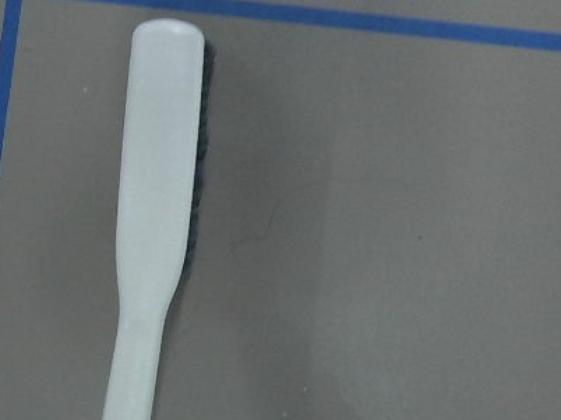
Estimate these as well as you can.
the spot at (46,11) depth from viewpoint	376 millimetres.
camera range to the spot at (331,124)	378 millimetres.
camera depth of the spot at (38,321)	387 millimetres.
